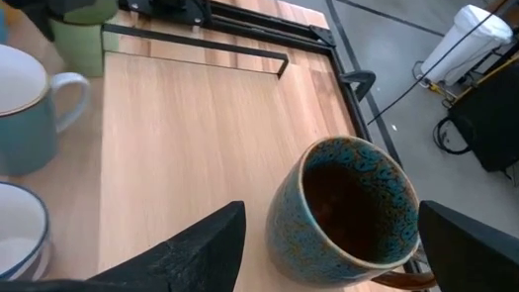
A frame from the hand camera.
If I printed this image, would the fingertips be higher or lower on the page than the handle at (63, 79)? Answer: lower
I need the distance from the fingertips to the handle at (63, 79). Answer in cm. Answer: 37.5cm
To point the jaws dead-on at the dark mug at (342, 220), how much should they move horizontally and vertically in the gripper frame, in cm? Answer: 2.1cm to the right; 10.1cm down
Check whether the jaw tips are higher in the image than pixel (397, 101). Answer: no
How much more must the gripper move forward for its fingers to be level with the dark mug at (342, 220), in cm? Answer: 16.0cm
